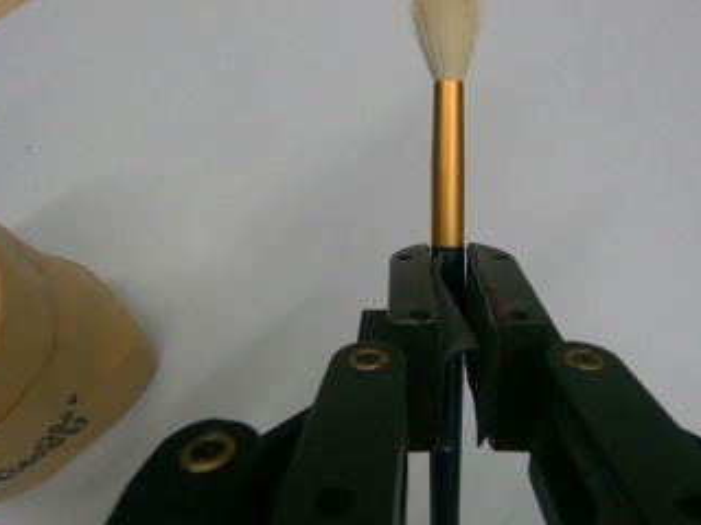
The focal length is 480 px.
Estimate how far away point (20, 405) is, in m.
0.124
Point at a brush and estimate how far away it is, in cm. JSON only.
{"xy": [447, 60], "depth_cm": 8.9}
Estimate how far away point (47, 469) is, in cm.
15.2
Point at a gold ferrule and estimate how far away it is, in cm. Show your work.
Position in the image: (447, 88)
Edge pixels: (447, 82), (447, 246)
Apparent size = 246 - 82 = 164 px
Physical size ≈ 3.3 cm
Distance = focal length * physical size / apparent size = 480 * 3.3 / 164 = 9.7 cm
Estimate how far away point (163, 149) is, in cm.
21.0
